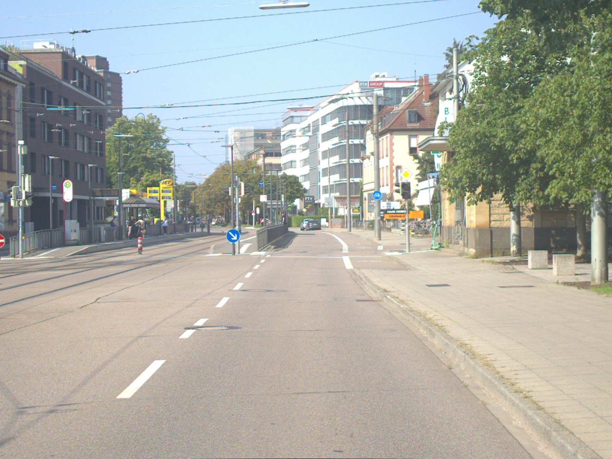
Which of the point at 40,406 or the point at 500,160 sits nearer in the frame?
the point at 40,406

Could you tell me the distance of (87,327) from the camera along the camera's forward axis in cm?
1868

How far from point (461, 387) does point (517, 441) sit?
2994mm

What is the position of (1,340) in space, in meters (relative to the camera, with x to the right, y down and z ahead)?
(-3.91, 1.42, 16.83)

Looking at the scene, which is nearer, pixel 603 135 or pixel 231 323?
pixel 231 323

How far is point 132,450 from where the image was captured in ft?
28.0

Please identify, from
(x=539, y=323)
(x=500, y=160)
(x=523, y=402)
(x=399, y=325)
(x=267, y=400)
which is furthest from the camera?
(x=500, y=160)

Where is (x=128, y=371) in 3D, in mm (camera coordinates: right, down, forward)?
(-1768, 1403, 13063)

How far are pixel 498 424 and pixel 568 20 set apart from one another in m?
7.06

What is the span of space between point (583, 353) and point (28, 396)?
5550mm

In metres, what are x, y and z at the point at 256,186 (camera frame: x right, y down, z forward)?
(-2.21, -1.88, 57.73)

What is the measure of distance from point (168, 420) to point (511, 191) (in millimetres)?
36796

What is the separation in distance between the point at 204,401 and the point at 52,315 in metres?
11.8

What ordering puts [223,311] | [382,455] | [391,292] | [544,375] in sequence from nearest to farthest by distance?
1. [382,455]
2. [544,375]
3. [223,311]
4. [391,292]

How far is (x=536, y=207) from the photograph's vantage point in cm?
4555

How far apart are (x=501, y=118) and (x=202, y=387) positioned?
28218 millimetres

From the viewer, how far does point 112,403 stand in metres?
10.7

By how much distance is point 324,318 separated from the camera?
2028 centimetres

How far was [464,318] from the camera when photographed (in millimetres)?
18709

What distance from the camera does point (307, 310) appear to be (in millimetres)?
22088

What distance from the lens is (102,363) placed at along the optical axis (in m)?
13.8

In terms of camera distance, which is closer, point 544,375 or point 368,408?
point 368,408

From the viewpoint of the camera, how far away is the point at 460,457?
8394mm
